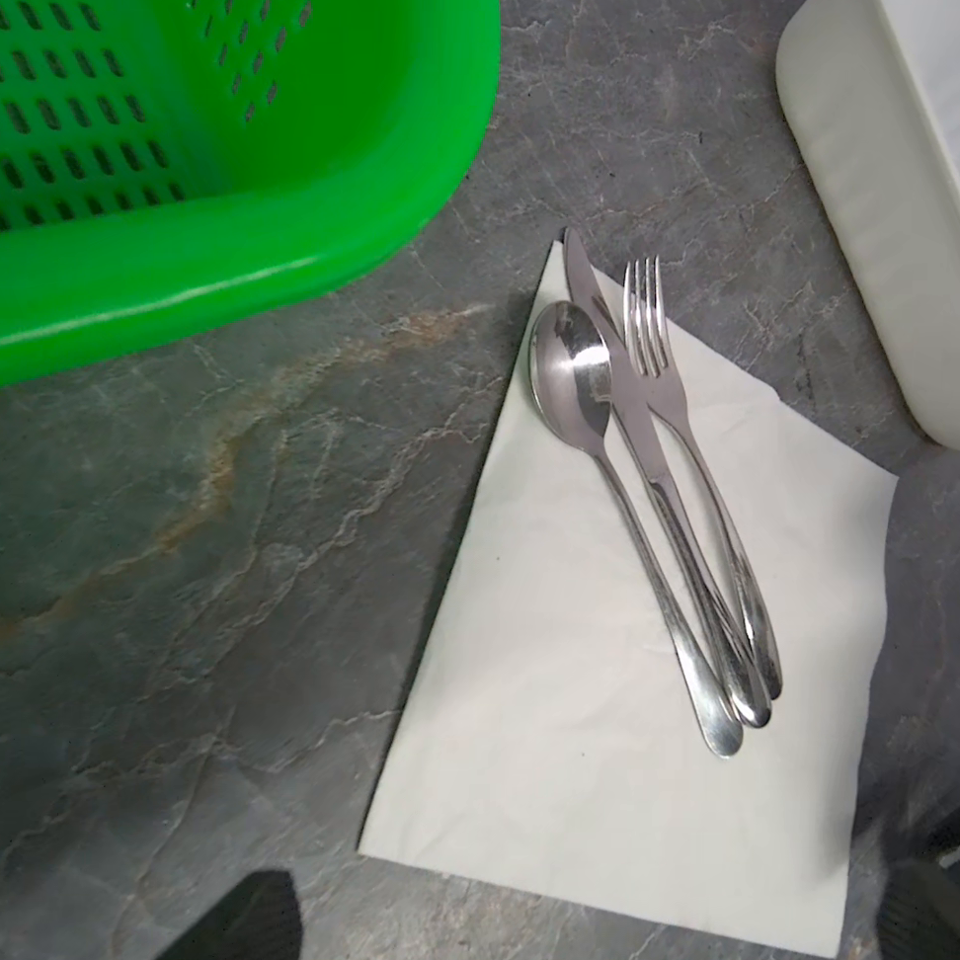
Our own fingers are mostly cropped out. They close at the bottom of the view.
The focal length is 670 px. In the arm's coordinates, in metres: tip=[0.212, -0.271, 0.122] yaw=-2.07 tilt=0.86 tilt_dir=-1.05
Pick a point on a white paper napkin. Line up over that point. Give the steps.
White paper napkin: at (554, 784)
Where the gripper would land: (365, 812)
Error right in the image: about 0.059 m
Error up in the image: about 0.004 m
Image right, in the arm's axes = (cos(yaw), sin(yaw)) = (cos(-2.07), sin(-2.07)) = (-0.479, -0.878)
Image up, in the arm's axes = (-sin(yaw), cos(yaw)) = (0.878, -0.479)
Move = error right * image right + error up * image up = 0.059 * (-0.479, -0.878) + 0.004 * (0.878, -0.479) = (-0.025, -0.054) m
New position = tip + move = (0.212, -0.271) + (-0.025, -0.054) = (0.187, -0.325) m
Length of the move = sqrt((-0.025)^2 + (-0.054)^2) = 0.060 m
Lined up before the move (within 0.02 m)? 0.060 >= 0.02, so no
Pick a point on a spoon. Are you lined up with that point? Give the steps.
Spoon: at (567, 345)
Where the gripper would land: (365, 812)
Error right in the image: about 0.055 m
Error up in the image: about 0.138 m
Image right, in the arm's axes = (cos(yaw), sin(yaw)) = (cos(-2.07), sin(-2.07)) = (-0.479, -0.878)
Image up, in the arm's axes = (-sin(yaw), cos(yaw)) = (0.878, -0.479)
Move = error right * image right + error up * image up = 0.055 * (-0.479, -0.878) + 0.138 * (0.878, -0.479) = (0.095, -0.114) m
New position = tip + move = (0.212, -0.271) + (0.095, -0.114) = (0.307, -0.385) m
Length of the move = sqrt(0.095^2 + (-0.114)^2) = 0.148 m
Lined up (within 0.02 m)? 0.148 >= 0.02, so no
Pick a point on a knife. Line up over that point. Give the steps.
Knife: at (738, 674)
Where the gripper would land: (365, 812)
Error right in the image: about 0.138 m
Error up in the image: about 0.037 m
Image right, in the arm's axes = (cos(yaw), sin(yaw)) = (cos(-2.07), sin(-2.07)) = (-0.479, -0.878)
Image up, in the arm's axes = (-sin(yaw), cos(yaw)) = (0.878, -0.479)
Move = error right * image right + error up * image up = 0.138 * (-0.479, -0.878) + 0.037 * (0.878, -0.479) = (-0.034, -0.139) m
New position = tip + move = (0.212, -0.271) + (-0.034, -0.139) = (0.178, -0.410) m
Length of the move = sqrt((-0.034)^2 + (-0.139)^2) = 0.143 m
Lined up before the move (within 0.02 m)? 0.143 >= 0.02, so no
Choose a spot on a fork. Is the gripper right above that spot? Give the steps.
Fork: at (646, 324)
Where the gripper would land: (365, 812)
Error right in the image: about 0.097 m
Error up in the image: about 0.162 m
Image right, in the arm's axes = (cos(yaw), sin(yaw)) = (cos(-2.07), sin(-2.07)) = (-0.479, -0.878)
Image up, in the arm's axes = (-sin(yaw), cos(yaw)) = (0.878, -0.479)
Move = error right * image right + error up * image up = 0.097 * (-0.479, -0.878) + 0.162 * (0.878, -0.479) = (0.096, -0.163) m
New position = tip + move = (0.212, -0.271) + (0.096, -0.163) = (0.308, -0.434) m
Length of the move = sqrt(0.096^2 + (-0.163)^2) = 0.189 m
Lined up (within 0.02 m)? 0.189 >= 0.02, so no
